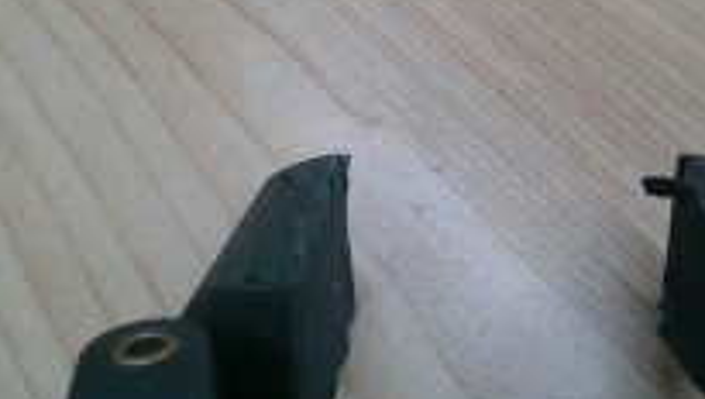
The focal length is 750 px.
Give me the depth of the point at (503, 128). About 12.3 cm
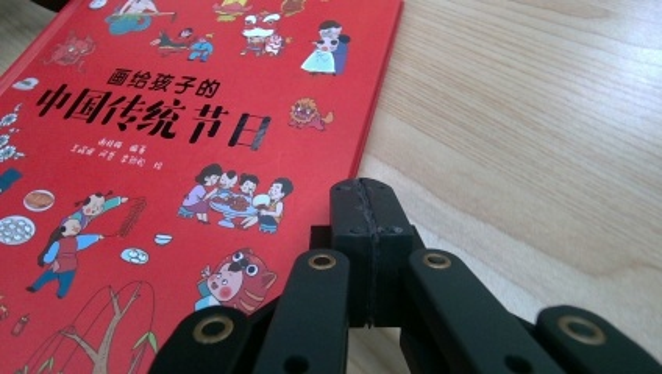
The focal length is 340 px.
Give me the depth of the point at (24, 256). About 11.4 cm
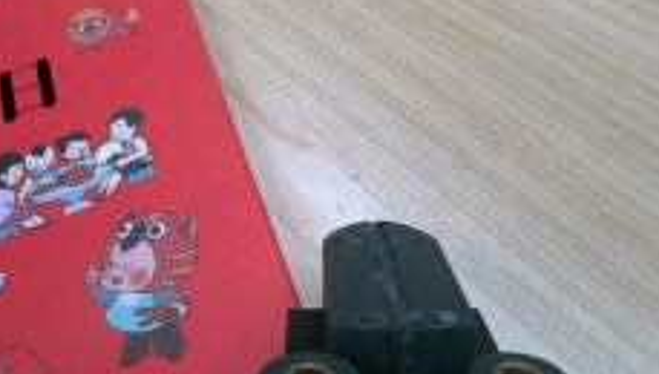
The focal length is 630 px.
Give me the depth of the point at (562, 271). About 11.7 cm
